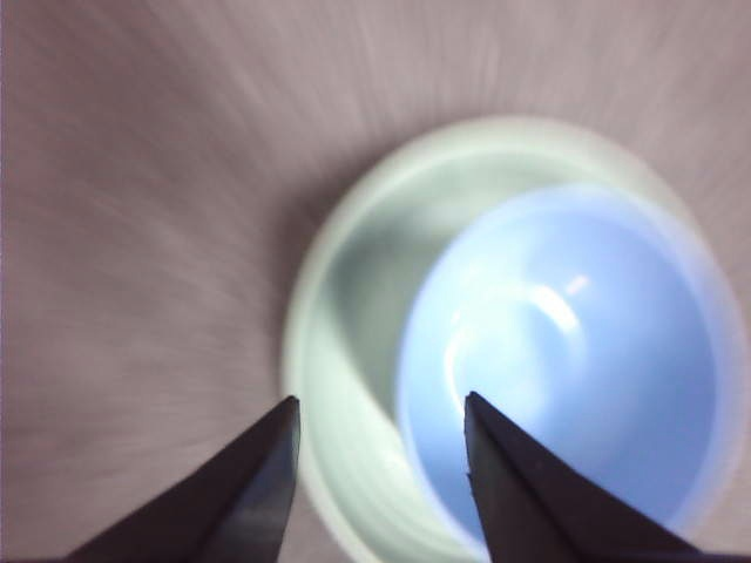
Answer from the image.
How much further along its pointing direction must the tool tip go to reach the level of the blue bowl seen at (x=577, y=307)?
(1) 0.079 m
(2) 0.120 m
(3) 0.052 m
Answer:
(2)
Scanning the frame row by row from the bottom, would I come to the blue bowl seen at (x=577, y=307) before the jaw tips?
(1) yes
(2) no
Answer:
(2)
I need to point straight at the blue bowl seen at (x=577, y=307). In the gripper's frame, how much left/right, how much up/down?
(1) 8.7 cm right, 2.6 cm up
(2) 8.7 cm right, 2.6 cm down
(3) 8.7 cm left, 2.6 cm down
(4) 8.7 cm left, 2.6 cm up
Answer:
(2)
